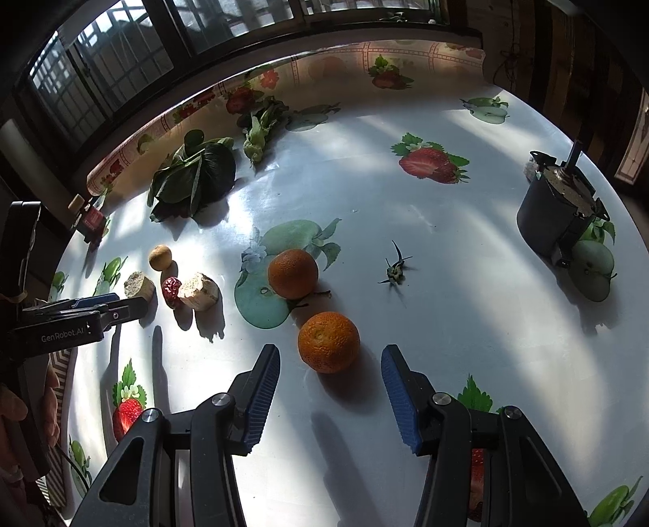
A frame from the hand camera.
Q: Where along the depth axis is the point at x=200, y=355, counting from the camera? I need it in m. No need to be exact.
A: 0.16
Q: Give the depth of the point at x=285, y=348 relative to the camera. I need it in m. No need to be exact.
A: 0.15
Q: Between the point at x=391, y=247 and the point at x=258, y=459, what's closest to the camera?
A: point at x=258, y=459
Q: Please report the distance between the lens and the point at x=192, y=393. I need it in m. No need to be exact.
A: 0.15
